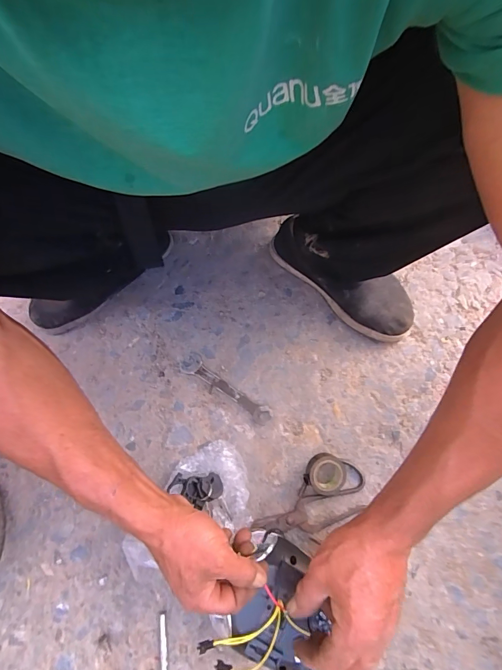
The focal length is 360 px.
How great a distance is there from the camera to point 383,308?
52.4cm

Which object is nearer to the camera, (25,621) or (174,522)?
(174,522)

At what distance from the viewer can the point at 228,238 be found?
2.095ft

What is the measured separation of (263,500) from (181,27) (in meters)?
0.479

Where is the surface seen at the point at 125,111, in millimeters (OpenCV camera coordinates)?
(-73, -130, 209)

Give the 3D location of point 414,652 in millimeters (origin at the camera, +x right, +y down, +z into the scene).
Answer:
(185, 360, 410)

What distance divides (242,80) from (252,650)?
0.488 meters

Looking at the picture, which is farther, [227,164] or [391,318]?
[391,318]

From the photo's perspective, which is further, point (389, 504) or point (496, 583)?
point (496, 583)

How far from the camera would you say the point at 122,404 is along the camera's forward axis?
53.5 centimetres

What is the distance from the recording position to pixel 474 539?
1.487 ft

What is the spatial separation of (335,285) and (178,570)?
0.394 m

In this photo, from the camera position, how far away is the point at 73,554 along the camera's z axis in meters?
0.464

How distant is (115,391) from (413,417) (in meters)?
0.438

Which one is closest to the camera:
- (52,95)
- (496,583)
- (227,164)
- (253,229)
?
(52,95)

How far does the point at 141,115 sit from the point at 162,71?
2.7 cm

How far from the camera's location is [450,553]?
449mm

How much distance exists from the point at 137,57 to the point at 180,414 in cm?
43.2

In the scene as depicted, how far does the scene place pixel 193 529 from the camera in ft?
1.091

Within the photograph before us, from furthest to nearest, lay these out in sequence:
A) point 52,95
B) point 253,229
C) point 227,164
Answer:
1. point 253,229
2. point 227,164
3. point 52,95

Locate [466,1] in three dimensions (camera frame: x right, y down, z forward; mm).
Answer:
(92, -142, 154)

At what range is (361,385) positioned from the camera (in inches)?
20.91

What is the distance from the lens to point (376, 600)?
29.1cm
